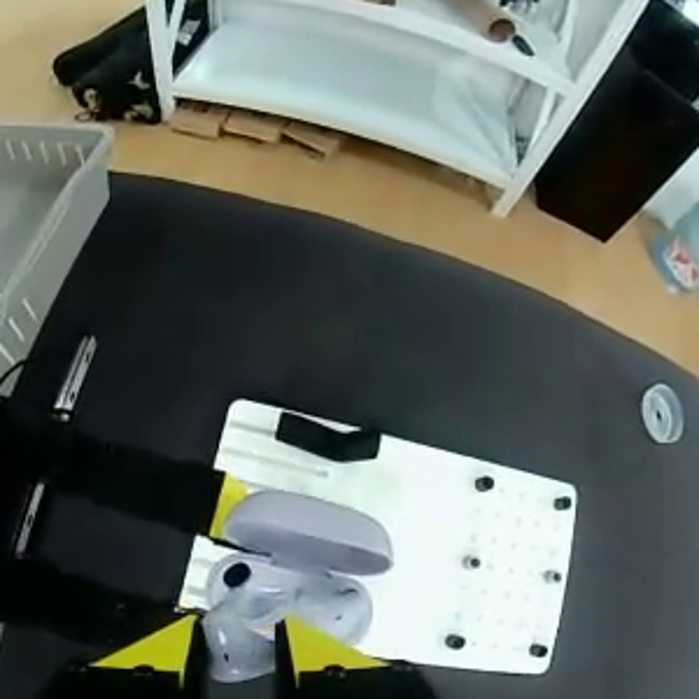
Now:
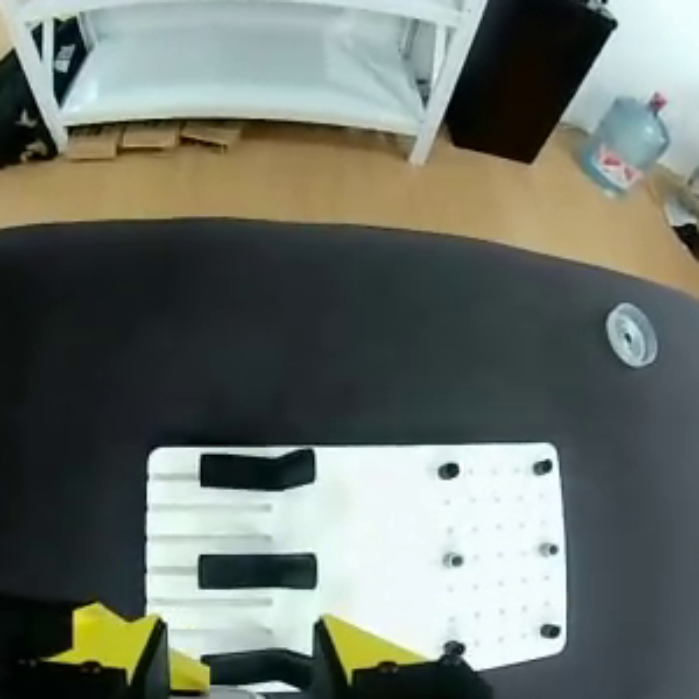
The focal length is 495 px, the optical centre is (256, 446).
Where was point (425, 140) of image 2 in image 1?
[511, 195]
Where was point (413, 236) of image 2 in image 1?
[494, 278]
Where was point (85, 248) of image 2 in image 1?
[206, 210]
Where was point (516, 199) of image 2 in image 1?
[585, 270]
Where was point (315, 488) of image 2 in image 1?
[370, 467]
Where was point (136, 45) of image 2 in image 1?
[260, 37]
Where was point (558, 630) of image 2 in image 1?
[544, 652]
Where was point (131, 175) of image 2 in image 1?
[232, 157]
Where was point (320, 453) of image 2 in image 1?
[384, 437]
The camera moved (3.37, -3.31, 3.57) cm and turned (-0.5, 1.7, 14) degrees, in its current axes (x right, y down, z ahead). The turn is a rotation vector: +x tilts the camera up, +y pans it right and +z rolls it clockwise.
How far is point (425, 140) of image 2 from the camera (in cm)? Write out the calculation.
Same point in image 1: (511, 195)
Lens distortion: too large to triangulate
Depth by eye: about 121.6 cm
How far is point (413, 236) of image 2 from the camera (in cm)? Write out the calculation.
Same point in image 1: (494, 278)
Lens distortion: too large to triangulate
Depth by eye: about 37.4 cm
